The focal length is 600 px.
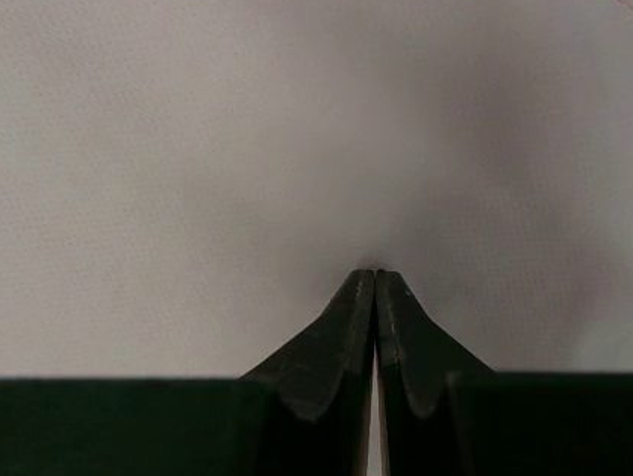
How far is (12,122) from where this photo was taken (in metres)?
0.135

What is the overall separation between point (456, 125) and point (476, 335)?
5.7 cm

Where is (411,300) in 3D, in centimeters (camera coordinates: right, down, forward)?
(1.8, 1.2, 11.5)

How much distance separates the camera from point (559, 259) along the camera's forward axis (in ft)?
0.489

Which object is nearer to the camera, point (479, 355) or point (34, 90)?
point (34, 90)

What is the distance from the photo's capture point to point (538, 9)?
0.127 m

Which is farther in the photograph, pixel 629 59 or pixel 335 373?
pixel 629 59

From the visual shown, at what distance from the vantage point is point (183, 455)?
32 mm

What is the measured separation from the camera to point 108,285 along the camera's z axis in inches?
5.96

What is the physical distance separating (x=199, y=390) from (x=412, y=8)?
11.3 cm

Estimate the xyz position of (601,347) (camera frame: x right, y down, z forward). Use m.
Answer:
(0.079, 0.030, 0.160)

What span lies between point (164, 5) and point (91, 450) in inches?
4.44

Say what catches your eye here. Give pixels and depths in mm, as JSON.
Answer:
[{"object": "cloth", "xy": [273, 64], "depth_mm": 131}]

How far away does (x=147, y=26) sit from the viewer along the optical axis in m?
0.128

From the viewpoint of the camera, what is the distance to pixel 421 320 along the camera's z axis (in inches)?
4.09

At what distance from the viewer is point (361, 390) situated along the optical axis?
86 mm

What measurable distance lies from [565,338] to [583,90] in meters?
0.067

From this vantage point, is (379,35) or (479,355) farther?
(479,355)
